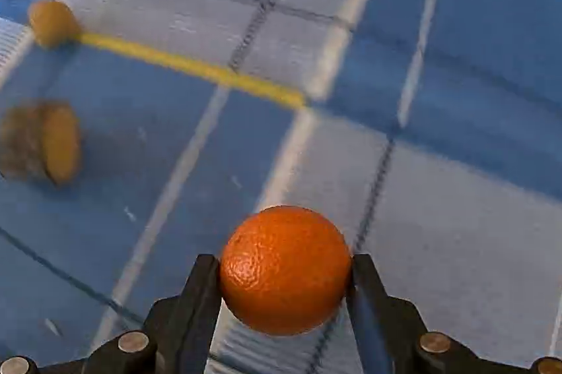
Q: Confirm or deny: the orange at (285, 260) is wider than 19 millimetres.
A: Yes
Q: What depth would a depth sensor at the camera report for the orange at (285, 260)?
A: 103 millimetres
